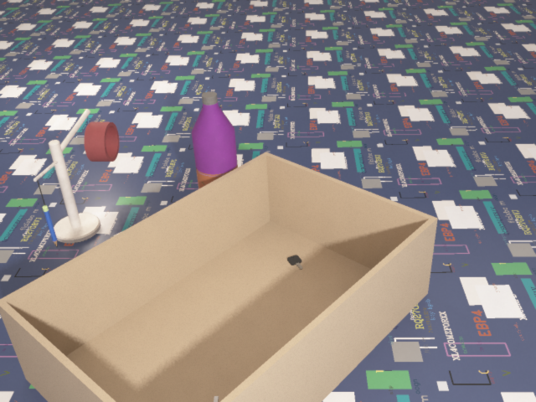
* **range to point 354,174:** 148.4 cm
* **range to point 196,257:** 117.6 cm
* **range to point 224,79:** 208.2 cm
